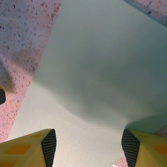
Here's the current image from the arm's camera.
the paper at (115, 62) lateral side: right
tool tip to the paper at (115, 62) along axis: 0.011 meters
